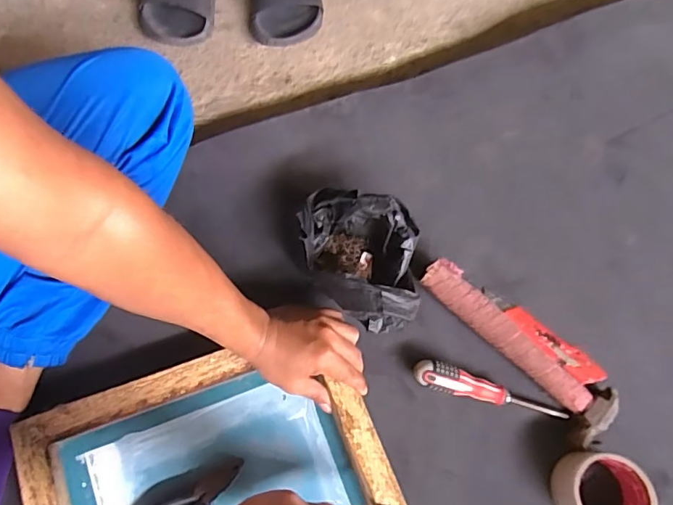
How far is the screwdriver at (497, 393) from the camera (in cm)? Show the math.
Edge pixels: (413, 366), (570, 416)
True size across the line of sight ~ 19.5 cm
Size in the image = sqrt((570 - 413)**2 + (416 - 366)**2) = 165 px
Focal length ~ 510 px
Depth = focal length * true size / size in the image = 510 * 19.5 / 165 = 60.3 cm
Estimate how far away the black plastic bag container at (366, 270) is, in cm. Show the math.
Edge pixels: (374, 193), (375, 334)
True size across the line of sight ~ 17.0 cm
Size in the image = sqrt((375 - 374)**2 + (334 - 193)**2) = 141 px
Depth = focal length * true size / size in the image = 510 * 17.0 / 141 = 61.5 cm
